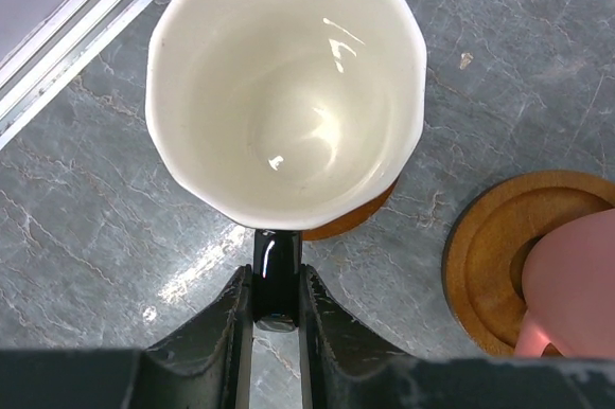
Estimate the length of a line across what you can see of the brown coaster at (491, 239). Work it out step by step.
Actual span ~ 9.6 cm
Edges: (460, 321), (565, 171)
Apparent span = sqrt((565 - 460)**2 + (321 - 171)**2) = 183 px
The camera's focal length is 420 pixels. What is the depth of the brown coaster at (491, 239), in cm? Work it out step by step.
Distance from the camera = focal length * actual span / apparent span = 420 * 9.6 / 183 = 22.0 cm
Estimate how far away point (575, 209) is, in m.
0.218
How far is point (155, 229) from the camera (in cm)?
25.2
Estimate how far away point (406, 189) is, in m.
0.235
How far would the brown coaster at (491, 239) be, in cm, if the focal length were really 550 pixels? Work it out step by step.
Distance from the camera = focal length * actual span / apparent span = 550 * 9.6 / 183 = 28.9 cm
